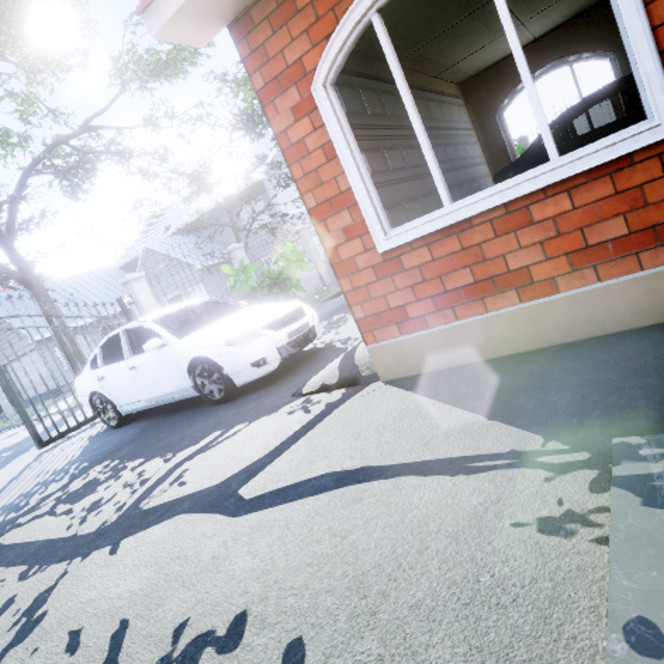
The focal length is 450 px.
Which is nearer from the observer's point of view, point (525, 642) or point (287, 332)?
point (525, 642)

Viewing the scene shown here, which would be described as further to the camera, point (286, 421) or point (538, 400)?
point (286, 421)

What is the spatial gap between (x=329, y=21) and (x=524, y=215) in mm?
1903

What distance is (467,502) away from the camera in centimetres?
190

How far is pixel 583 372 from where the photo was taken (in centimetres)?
249

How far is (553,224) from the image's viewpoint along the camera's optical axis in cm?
274

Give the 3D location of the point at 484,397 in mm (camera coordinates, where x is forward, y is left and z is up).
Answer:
(2757, -960, -403)

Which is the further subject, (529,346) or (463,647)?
(529,346)

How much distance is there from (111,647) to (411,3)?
5384 millimetres

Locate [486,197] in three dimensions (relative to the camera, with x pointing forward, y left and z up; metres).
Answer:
(2.87, -1.03, 0.90)

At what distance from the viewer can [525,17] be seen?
584 centimetres

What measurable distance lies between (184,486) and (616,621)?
3.22 metres

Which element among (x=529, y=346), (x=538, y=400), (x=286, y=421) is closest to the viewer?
(x=538, y=400)

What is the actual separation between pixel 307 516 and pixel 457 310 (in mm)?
1801

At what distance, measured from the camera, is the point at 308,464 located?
2988 millimetres

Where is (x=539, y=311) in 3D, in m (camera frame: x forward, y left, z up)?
(2.99, -1.44, 0.14)

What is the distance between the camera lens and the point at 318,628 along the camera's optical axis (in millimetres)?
1648

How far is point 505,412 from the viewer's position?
2.46m

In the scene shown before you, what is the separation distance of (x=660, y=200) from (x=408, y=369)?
83.2 inches

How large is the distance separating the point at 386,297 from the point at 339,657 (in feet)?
8.29

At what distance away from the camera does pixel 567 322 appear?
2.92m

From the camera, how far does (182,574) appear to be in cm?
242

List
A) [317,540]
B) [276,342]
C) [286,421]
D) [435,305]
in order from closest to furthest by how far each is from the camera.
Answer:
[317,540] < [435,305] < [286,421] < [276,342]
